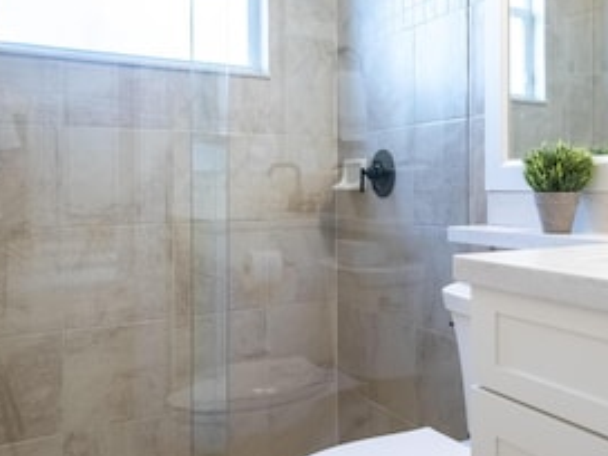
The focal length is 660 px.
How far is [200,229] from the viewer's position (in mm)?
2251

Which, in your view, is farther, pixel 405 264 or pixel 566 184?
pixel 405 264

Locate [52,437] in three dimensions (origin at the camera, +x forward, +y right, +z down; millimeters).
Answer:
(2264, -717, 612)

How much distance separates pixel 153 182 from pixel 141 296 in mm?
368

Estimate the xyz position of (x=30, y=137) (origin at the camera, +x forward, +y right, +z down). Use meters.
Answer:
(2.19, -0.79, -0.29)

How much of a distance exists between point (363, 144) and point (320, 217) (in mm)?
290

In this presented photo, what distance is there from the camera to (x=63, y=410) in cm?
227

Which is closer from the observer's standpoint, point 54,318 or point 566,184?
point 566,184

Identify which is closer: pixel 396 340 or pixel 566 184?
pixel 566 184

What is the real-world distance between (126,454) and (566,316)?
6.04 feet

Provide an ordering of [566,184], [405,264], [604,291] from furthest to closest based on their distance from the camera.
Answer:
[405,264] > [566,184] > [604,291]

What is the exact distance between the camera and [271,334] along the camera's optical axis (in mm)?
2226

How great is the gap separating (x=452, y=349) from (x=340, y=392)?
52 cm

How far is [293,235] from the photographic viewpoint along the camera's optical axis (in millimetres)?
2255

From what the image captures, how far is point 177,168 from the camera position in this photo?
2.32 meters

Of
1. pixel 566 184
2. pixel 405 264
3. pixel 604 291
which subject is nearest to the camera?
pixel 604 291

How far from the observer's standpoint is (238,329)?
2.21 meters

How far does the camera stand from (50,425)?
7.42 feet

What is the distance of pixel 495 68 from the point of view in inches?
66.8

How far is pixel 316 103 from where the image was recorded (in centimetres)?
228

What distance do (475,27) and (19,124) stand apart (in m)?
1.39

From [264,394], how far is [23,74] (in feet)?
3.97

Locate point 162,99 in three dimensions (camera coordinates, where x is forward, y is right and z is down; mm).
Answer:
(2297, -447, -434)
